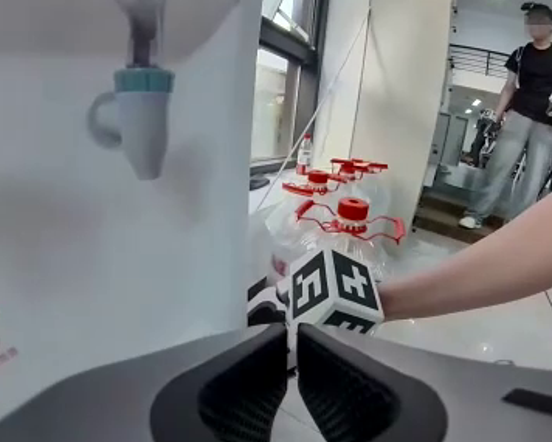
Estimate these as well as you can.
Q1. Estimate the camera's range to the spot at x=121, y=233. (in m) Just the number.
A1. 0.12

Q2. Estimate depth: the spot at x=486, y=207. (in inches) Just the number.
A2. 62

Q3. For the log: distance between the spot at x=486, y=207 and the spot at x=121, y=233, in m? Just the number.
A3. 2.37

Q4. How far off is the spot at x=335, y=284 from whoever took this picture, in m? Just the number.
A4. 0.18

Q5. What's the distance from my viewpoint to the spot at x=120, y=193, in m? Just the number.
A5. 0.12

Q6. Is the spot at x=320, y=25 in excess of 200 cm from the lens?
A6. Nope

